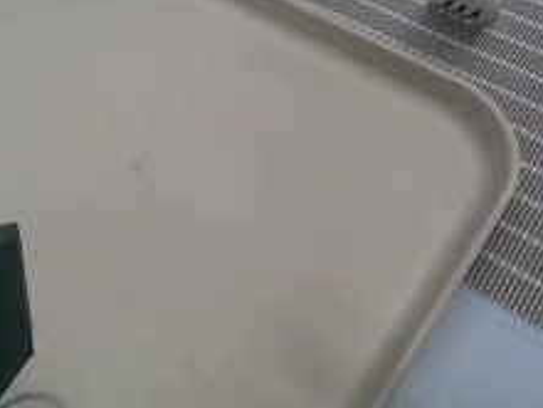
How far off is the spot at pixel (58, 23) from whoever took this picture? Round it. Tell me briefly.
I'd estimate 22 centimeters.
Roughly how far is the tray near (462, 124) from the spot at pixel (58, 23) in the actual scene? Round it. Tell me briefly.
It comes to 17 centimeters.
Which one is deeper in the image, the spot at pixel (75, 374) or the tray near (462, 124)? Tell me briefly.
I think the tray near (462, 124).
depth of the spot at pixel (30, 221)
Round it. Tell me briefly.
Estimated at 18 centimeters.
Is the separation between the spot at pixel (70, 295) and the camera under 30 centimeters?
yes
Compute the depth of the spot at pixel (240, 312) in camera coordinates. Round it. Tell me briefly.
Around 16 centimeters.
